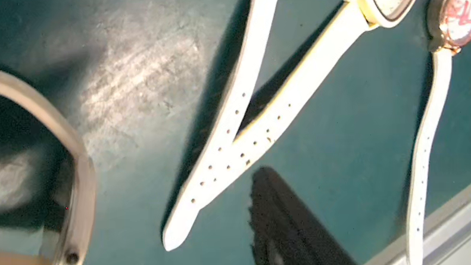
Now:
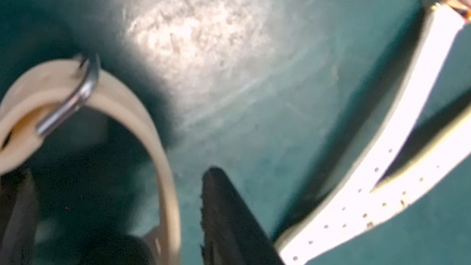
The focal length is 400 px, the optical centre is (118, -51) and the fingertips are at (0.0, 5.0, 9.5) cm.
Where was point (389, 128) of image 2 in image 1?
[239, 77]
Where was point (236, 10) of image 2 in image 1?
[107, 6]
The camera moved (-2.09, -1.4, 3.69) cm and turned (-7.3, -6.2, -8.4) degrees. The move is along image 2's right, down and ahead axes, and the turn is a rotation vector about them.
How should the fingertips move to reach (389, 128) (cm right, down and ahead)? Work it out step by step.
Same point in image 1: (239, 77)
Lens distortion: small
With the camera's turn undone = (239, 77) rotated by (7.3, 6.2, 8.4) degrees = (266, 46)
Parallax in x = 266 - 389 = -123 px
Pixels from centre = 266 - 118 = 148 px
Depth = (focal length * move right - pixels from centre * move ahead) / parallax = (400 * (-2.09) - 148 * 3.69) / (-123) = (-836 - 546.12) / (-123) = -1382.12 / (-123) = 11.2 cm
Right of the camera ≈ 7.6 cm
Down from the camera ≈ 4.6 cm
Offset = (right, down, depth) - fingertips = (7.6, 4.6, 11.2) - (0.0, 5.0, 9.5) = (7.6, -0.4, 1.7) cm
If I closed now, would that point be between the fingertips? no
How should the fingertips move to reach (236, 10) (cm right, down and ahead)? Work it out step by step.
Same point in image 1: (107, 6)
Lens distortion: small
With the camera's turn undone = (107, 6) rotated by (7.3, 6.2, 8.4) degrees = (146, -44)
Parallax in x = 146 - 236 = -90 px
Pixels from centre = 146 - 118 = 28 px
Depth = (focal length * move right - pixels from centre * move ahead) / parallax = (400 * (-2.09) - 28 * 3.69) / (-90) = (-836 - 103.32) / (-90) = -939.32 / (-90) = 10.4 cm
Right of the camera = (x - centre x) * depth / focal length = (236 - 118) * 10.4 / 400 = 3.1 cm
Down from the camera = (y - centre y) * depth / focal length = (10 - (-51)) * 10.4 / 400 = 1.6 cm
Offset = (right, down, depth) - fingertips = (3.1, 1.6, 10.4) - (0.0, 5.0, 9.5) = (3.1, -3.4, 0.9) cm
If I closed now, would that point be between the fingertips? no
